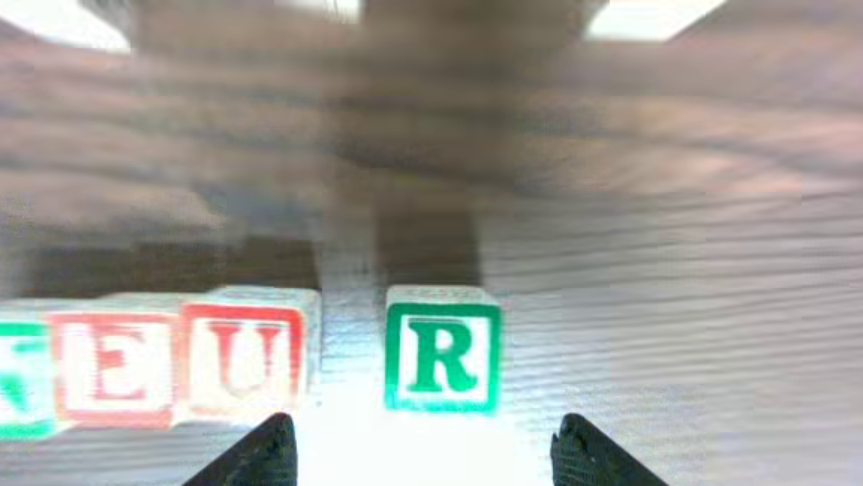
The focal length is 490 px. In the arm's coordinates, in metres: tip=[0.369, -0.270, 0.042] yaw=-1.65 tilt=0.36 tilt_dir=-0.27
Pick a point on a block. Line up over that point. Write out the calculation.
Block: pixel (442, 338)
Going straight down, the gripper lands at: (411, 411)
Gap right in the picture ≈ 0.007 m
Gap up in the picture ≈ 0.017 m
Picture right, in the arm's axes = (cos(yaw), sin(yaw)) = (cos(-1.65), sin(-1.65)) = (-0.079, -0.997)
Picture up, in the arm's axes = (-sin(yaw), cos(yaw)) = (0.997, -0.079)
Move = gap right · picture right + gap up · picture up = 0.007 · (-0.079, -0.997) + 0.017 · (0.997, -0.079) = (0.016, -0.008) m
New position = tip + move = (0.369, -0.270) + (0.016, -0.008) = (0.385, -0.278) m
Length of the move = √(0.016² + (-0.008)²) = 0.018 m
Lined up already (within 0.02 m)? 0.018 < 0.02, so yes
